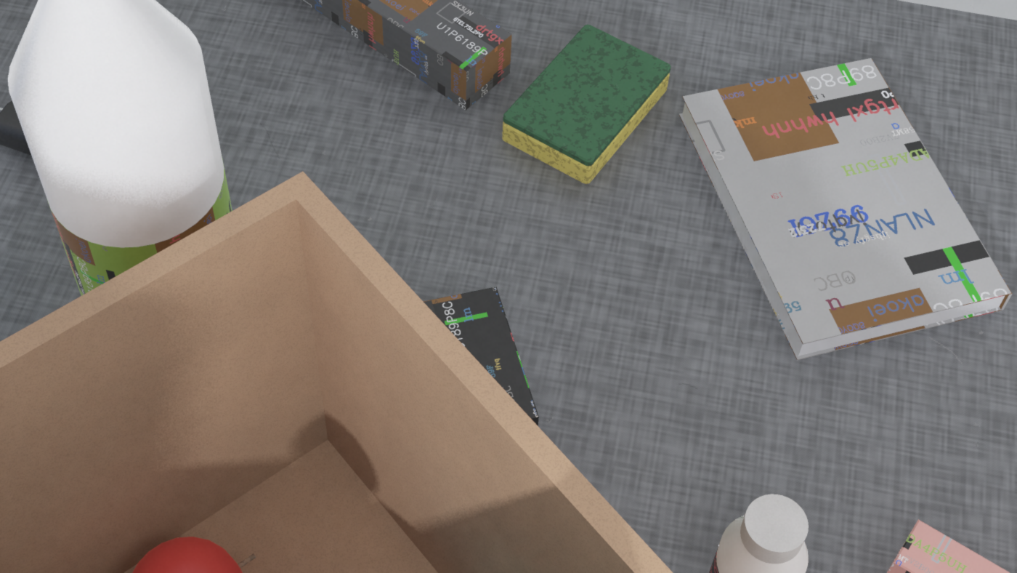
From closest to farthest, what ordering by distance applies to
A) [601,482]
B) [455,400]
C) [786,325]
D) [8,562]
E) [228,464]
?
[455,400]
[8,562]
[228,464]
[601,482]
[786,325]

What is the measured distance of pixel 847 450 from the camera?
2.747 feet

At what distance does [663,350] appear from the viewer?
87.2 centimetres

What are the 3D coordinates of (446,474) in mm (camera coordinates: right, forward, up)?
(-29, 679, -87)

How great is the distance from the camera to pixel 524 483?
0.60 metres

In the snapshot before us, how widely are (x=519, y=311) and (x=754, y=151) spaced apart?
7.51 inches

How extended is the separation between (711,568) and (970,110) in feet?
1.38

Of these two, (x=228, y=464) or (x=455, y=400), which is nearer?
(x=455, y=400)

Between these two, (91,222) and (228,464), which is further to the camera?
(228,464)

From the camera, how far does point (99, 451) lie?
68.2cm

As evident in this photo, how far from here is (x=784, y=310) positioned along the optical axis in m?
0.88

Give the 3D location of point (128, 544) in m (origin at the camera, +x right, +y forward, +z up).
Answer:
(-0.197, 0.758, -0.133)

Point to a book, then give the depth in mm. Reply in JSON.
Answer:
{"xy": [840, 208], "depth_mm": 916}

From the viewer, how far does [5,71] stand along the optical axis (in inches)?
38.61

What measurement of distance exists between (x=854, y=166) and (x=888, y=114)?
0.05 m

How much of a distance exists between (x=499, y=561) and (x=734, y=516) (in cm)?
18.2

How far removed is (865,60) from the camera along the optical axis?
38.99 inches

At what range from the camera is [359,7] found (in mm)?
983
